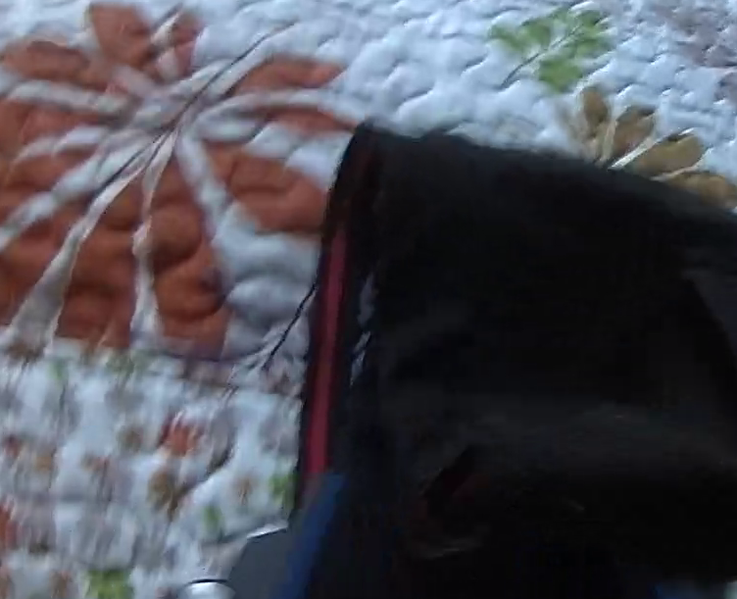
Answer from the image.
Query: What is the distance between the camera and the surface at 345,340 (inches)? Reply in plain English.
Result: Approximately 6.8 inches.
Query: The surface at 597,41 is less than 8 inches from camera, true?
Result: no
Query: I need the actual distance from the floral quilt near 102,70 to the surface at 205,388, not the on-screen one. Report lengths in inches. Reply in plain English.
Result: 5.2 inches or so.
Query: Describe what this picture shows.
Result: A blurry close view of a large black object with a red strip along its left side, lying on a white quilt with a flower and leaf pattern.
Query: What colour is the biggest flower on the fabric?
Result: Rusty orange-brown
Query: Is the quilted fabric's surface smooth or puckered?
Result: Puckered
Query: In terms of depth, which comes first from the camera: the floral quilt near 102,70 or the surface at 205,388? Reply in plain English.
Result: The surface at 205,388 is closest.
